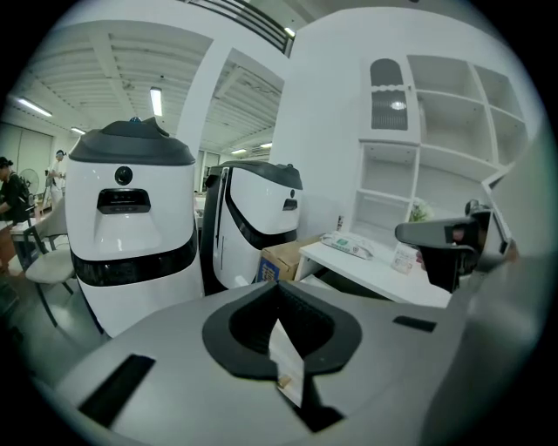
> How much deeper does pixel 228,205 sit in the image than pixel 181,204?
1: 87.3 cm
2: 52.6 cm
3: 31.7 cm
3
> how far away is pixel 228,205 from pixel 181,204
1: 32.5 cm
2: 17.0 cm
1
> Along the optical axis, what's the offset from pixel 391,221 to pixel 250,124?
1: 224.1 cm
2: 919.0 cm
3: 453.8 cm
1
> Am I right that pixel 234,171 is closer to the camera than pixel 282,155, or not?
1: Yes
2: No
1
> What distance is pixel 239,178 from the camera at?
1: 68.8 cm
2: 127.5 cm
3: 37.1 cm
1
